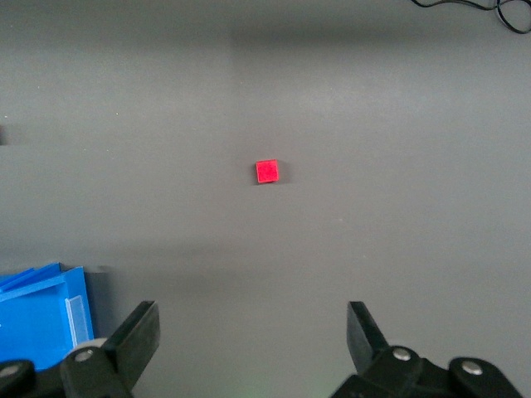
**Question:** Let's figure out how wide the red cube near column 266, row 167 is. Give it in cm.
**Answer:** About 3.8 cm.

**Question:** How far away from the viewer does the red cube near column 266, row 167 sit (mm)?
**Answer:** About 583 mm.

